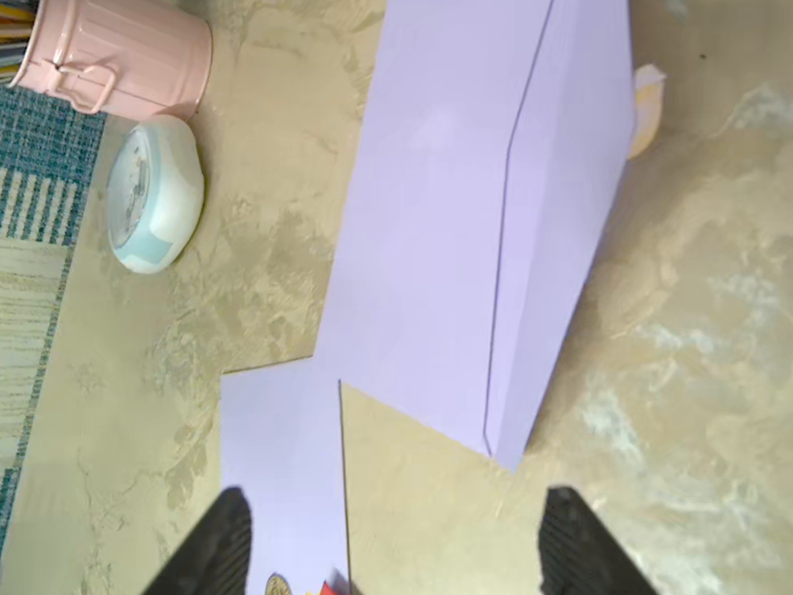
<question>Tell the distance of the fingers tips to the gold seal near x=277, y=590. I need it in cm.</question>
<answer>22.6</answer>
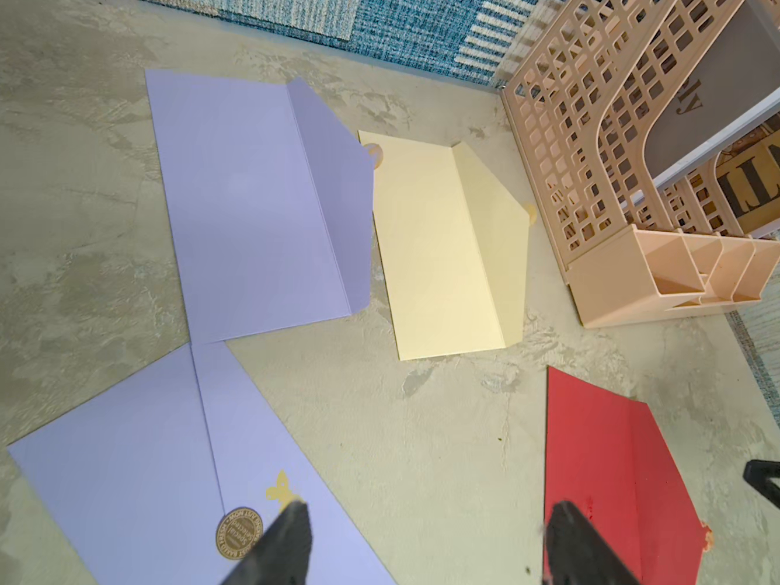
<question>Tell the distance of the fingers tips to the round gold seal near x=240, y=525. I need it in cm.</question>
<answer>18.9</answer>
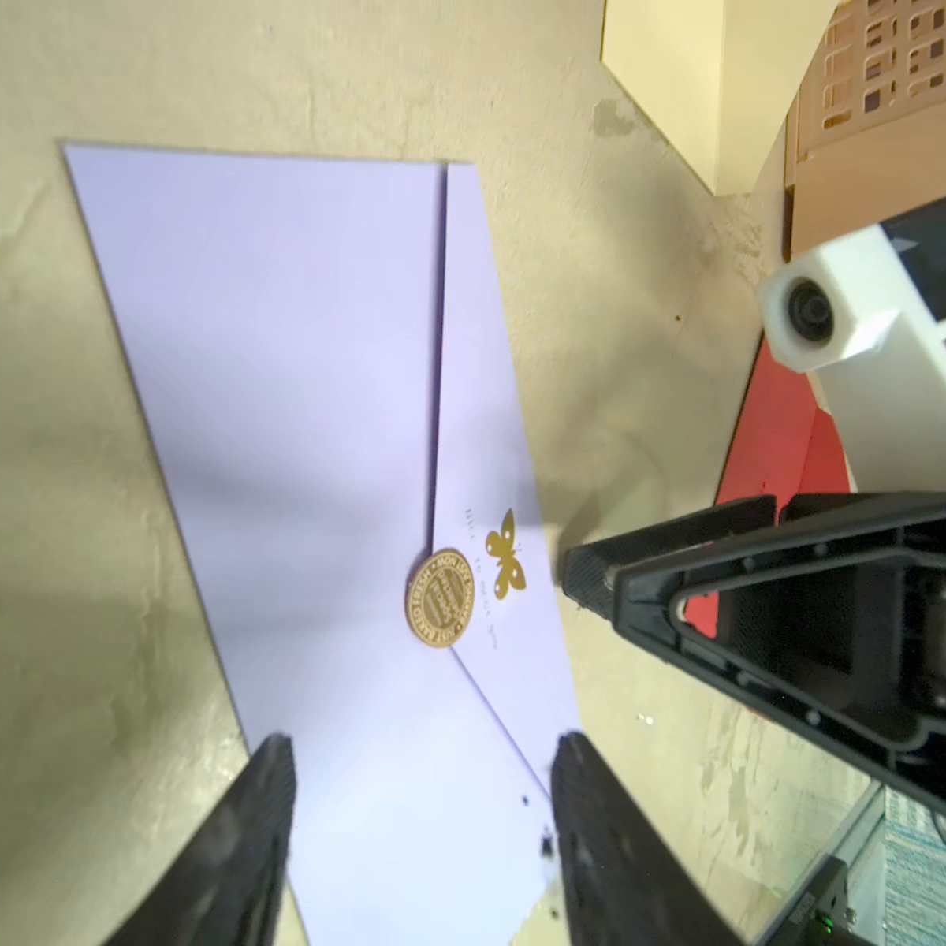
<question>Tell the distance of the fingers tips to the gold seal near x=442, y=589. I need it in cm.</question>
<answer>5.9</answer>
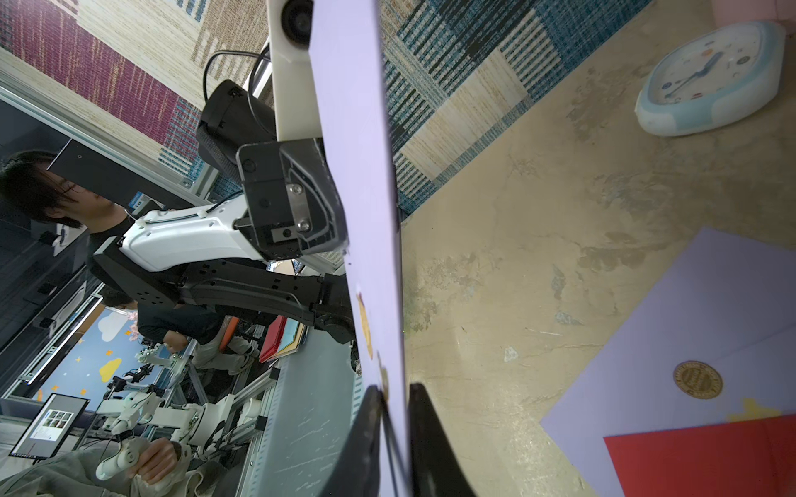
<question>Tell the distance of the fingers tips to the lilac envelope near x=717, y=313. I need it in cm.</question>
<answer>27.6</answer>
